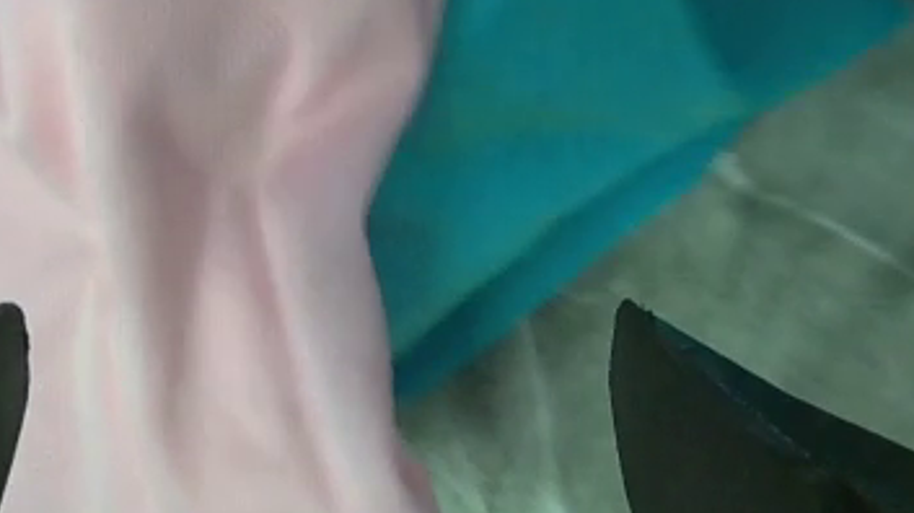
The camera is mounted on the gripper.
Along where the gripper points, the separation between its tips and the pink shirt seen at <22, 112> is 2 inches.
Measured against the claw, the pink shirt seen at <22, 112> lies left.
